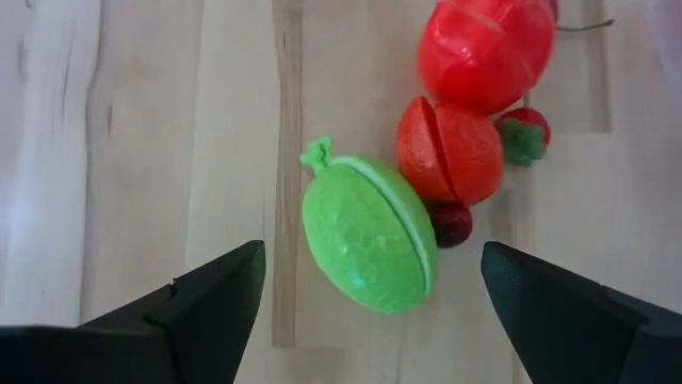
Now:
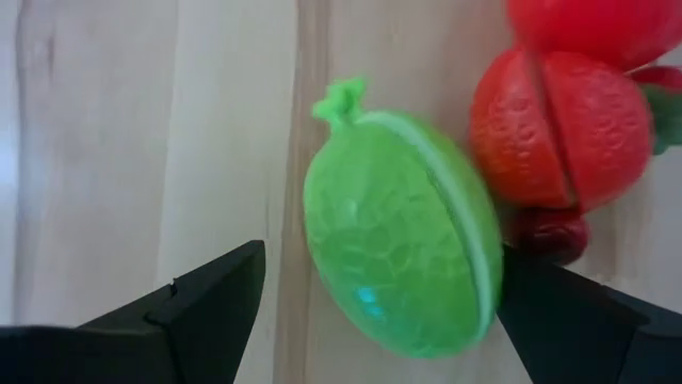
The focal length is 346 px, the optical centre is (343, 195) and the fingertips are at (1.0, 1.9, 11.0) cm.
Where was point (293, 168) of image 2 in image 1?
[281, 189]
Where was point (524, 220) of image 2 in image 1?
[435, 212]
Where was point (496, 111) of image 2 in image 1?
[409, 139]
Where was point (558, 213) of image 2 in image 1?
[454, 207]
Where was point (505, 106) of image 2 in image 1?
[414, 137]
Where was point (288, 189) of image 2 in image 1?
[278, 204]
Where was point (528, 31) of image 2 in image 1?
[430, 89]
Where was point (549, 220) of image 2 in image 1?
[448, 211]
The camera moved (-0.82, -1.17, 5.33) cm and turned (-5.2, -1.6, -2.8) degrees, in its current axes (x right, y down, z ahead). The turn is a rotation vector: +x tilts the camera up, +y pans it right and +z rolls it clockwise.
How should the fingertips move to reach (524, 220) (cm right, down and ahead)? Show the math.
Match in image 1: (435, 212)
Lens distortion: small
With the camera's turn undone = (435, 212) rotated by (5.2, 1.6, 2.8) degrees = (445, 185)
Parallax in x = 445 − 524 = -79 px
Pixels from centre = 445 − 343 = 102 px
Depth = (focal length × move right − pixels from centre × move ahead) / parallax = (346 × (-0.82) − 102 × 5.33) / (-79) = (-283.72 − 543.66) / (-79) = -827.38 / (-79) = 10.5 cm
Right of the camera = (x − centre x) × depth / focal length = (524 − 343) × 10.5 / 346 = 5.5 cm
Down from the camera = (y − centre y) × depth / focal length = (220 − 195) × 10.5 / 346 = 0.8 cm
Offset = (right, down, depth) − fingertips = (5.5, 0.8, 10.5) − (1.0, 1.9, 11.0) = (4.5, -1.1, -0.5) cm
Would closing now pinch that exact spot? maybe
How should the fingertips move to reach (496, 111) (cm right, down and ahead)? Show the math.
Match in image 1: (409, 139)
Lens distortion: small
With the camera's turn undone = (409, 139) rotated by (5.2, 1.6, 2.8) degrees = (424, 109)
Parallax in x = 424 − 496 = -72 px
Pixels from centre = 424 − 343 = 81 px
Depth = (focal length × move right − pixels from centre × move ahead) / parallax = (346 × (-0.82) − 81 × 5.33) / (-72) = (-283.72 − 431.73) / (-72) = -715.45 / (-72) = 9.9 cm
Right of the camera = (x − centre x) × depth / focal length = (496 − 343) × 9.9 / 346 = 4.4 cm
Down from the camera = (y − centre y) × depth / focal length = (111 − 195) × 9.9 / 346 = -2.4 cm
Offset = (right, down, depth) − fingertips = (4.4, -2.4, 9.9) − (1.0, 1.9, 11.0) = (3.4, -4.3, -1.1) cm
Would closing now pinch that exact spot? no
